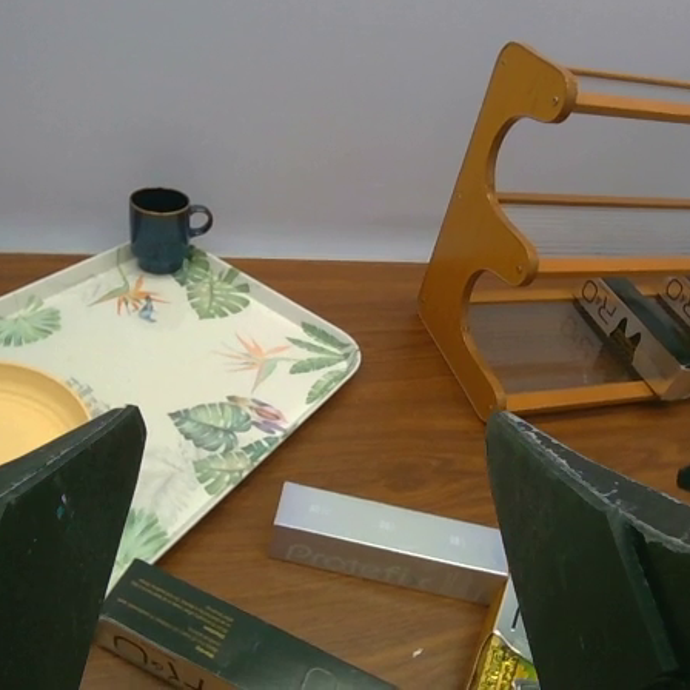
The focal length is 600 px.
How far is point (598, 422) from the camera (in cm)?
62.0
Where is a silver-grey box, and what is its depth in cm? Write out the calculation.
Pixel: (333, 532)
Edges: (383, 581), (399, 509)
Span in pixels = √((399 − 383)² + (581 − 509)²) = 74 px
Physical span ≈ 5.3 cm
Depth = focal length × physical span ÷ span in pixels = 600 × 5.3 ÷ 74 = 43.0 cm
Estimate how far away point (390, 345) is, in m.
0.653
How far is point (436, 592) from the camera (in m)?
0.438
